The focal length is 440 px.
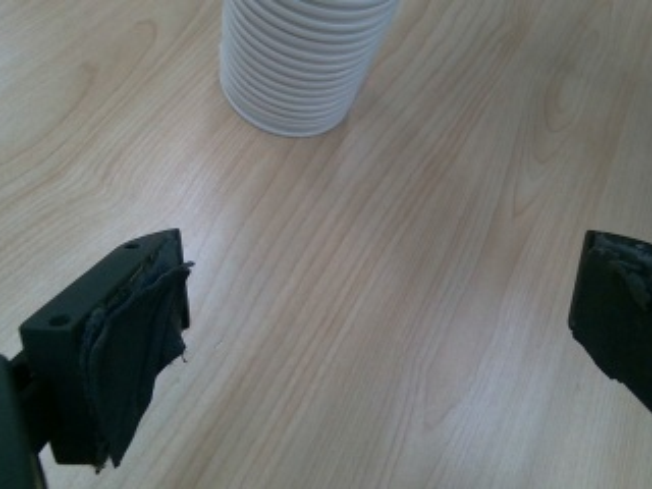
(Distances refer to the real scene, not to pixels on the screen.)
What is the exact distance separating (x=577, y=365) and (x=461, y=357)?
0.066m

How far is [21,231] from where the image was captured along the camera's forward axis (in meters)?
0.179

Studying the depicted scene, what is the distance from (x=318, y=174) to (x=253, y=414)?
11.7cm

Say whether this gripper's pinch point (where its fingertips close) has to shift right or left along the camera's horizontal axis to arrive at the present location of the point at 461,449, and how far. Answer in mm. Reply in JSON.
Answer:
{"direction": "right", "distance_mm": 47}

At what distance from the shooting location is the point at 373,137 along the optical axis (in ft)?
0.793

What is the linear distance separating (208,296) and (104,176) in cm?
7.1

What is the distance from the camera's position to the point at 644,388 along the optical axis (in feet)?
0.233

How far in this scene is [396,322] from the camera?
0.668ft

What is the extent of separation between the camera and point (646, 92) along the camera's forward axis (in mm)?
324

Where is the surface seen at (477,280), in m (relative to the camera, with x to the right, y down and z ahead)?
(0.077, 0.018, 0.224)

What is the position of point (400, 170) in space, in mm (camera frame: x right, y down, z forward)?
(40, -40, 238)

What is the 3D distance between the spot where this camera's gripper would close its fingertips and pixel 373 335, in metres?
0.092

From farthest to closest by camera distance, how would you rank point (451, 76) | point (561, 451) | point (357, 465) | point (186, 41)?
point (451, 76)
point (186, 41)
point (561, 451)
point (357, 465)

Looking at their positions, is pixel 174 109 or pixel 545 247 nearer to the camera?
pixel 174 109

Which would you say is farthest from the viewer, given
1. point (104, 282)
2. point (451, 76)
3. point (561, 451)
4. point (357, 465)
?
point (451, 76)

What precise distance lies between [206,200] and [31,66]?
104 mm

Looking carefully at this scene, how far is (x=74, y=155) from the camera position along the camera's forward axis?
19.6cm

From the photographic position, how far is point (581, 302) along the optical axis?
0.082 metres

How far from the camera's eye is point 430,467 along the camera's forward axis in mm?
183

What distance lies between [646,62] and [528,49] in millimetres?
113

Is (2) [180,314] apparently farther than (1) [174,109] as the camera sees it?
No

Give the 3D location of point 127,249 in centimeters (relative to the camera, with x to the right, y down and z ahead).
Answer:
(-3.5, 0.1, 7.8)

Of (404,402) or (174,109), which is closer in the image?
(404,402)

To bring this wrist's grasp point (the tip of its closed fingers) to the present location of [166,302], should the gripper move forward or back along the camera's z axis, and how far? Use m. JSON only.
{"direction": "back", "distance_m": 0.034}

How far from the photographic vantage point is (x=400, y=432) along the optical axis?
0.185 m

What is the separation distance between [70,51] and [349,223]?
0.159 m

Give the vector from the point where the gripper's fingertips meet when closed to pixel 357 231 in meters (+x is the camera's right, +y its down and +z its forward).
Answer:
(0.004, -0.014, 0.104)
